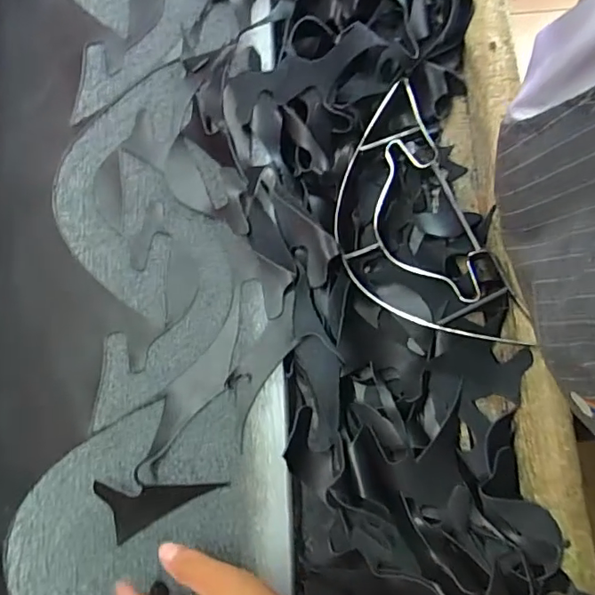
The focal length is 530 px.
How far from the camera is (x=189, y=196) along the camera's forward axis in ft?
1.638

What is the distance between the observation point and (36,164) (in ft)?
1.703

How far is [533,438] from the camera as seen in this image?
0.422 metres

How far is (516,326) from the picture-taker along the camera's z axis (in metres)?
0.439

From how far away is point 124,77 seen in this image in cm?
52.4

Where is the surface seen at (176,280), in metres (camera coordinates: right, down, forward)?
(-0.111, -0.016, 0.488)

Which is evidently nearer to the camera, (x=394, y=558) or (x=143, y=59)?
(x=394, y=558)

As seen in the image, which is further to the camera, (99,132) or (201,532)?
(99,132)

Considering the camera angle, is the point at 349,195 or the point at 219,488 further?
the point at 349,195

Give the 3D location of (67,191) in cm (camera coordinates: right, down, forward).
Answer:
(-22.2, -10.2, 51.1)

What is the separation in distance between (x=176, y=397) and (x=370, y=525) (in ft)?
0.666

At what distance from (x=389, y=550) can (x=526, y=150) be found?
13.69 inches

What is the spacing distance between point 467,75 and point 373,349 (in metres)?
0.276

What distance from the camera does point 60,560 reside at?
1.501 feet

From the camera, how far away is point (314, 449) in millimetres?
481

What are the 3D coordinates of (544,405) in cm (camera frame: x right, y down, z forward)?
(19.8, 8.6, 42.0)

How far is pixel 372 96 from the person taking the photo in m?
0.499

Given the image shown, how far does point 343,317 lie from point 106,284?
22.3 cm

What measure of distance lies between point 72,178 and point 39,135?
0.064 metres

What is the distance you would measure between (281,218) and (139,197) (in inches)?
5.56

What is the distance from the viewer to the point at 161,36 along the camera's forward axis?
530 millimetres
